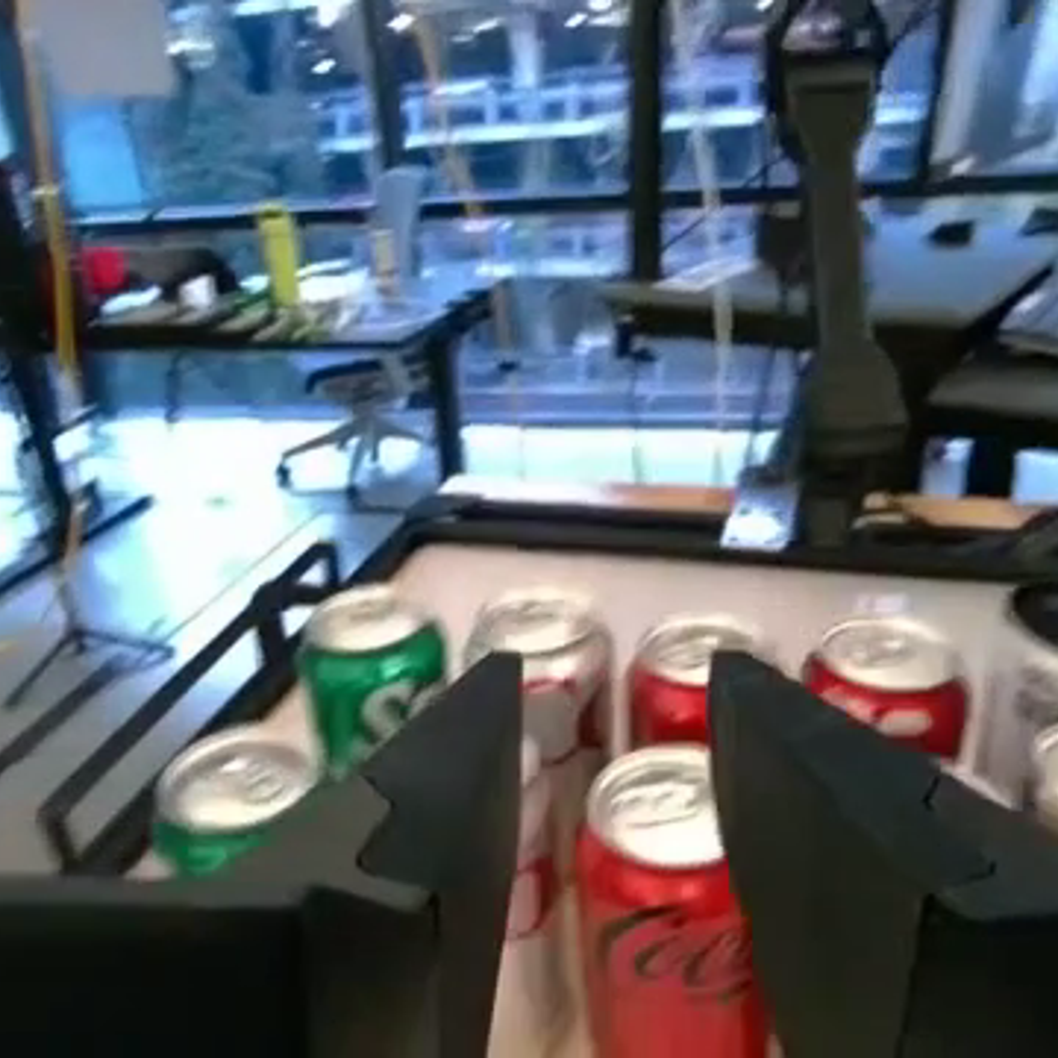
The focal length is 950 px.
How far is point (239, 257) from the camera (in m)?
2.993
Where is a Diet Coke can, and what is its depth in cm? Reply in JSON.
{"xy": [539, 621], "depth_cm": 41.1}
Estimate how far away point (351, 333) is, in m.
2.260
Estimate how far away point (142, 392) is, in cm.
386.3
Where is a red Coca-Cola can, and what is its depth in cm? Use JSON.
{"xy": [886, 659], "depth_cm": 36.3}
